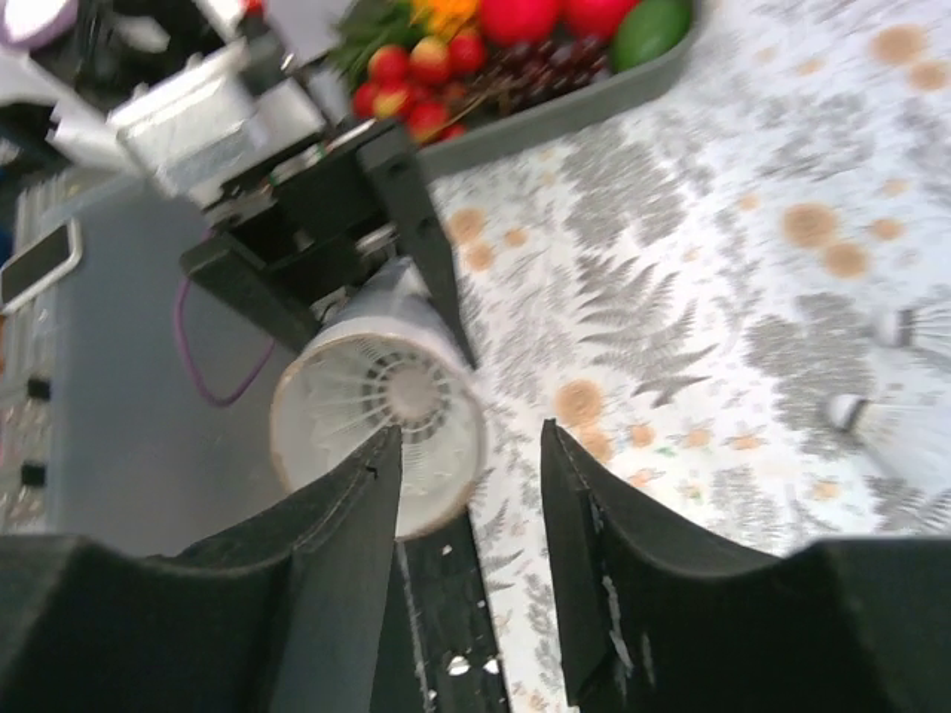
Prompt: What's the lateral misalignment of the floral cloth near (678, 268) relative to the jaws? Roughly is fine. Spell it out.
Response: One hundred seventy-four millimetres to the right

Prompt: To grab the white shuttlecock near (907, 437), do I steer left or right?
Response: Right

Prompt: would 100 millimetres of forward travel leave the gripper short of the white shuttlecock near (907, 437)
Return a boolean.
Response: True

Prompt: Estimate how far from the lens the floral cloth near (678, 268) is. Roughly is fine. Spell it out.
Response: Five hundred one millimetres

